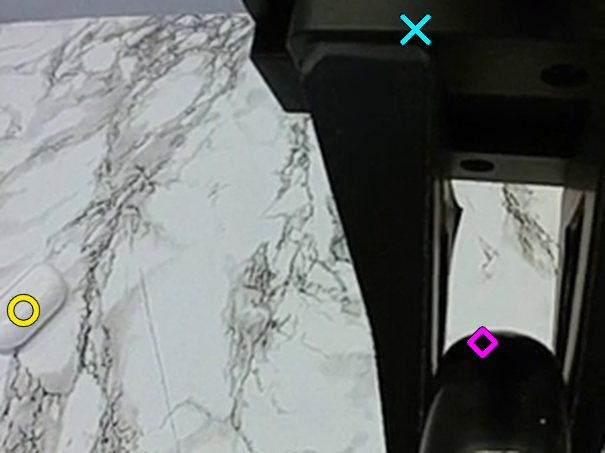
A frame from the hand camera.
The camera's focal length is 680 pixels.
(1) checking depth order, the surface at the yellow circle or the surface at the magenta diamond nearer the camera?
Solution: The surface at the magenta diamond sits closer.
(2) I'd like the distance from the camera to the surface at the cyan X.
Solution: The camera is 9.7 cm from the surface at the cyan X.
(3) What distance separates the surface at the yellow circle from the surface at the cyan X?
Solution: ~38.7 cm
